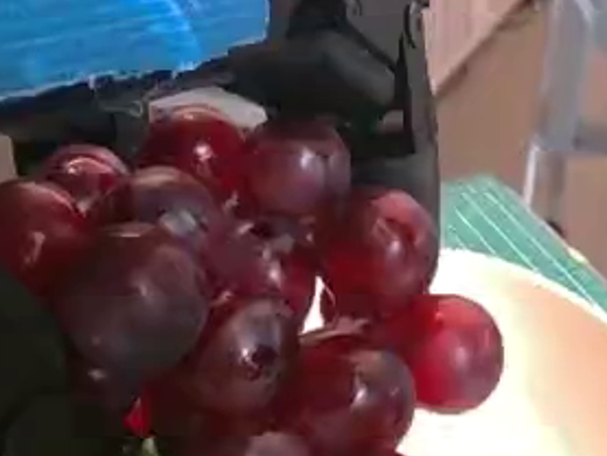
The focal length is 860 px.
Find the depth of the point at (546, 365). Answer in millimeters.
291 mm
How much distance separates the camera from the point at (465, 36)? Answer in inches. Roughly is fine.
98 in
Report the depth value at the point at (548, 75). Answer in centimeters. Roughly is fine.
111 cm
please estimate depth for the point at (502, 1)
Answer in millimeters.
2713 mm
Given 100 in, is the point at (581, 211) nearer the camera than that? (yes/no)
yes
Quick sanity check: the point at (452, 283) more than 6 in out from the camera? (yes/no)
yes
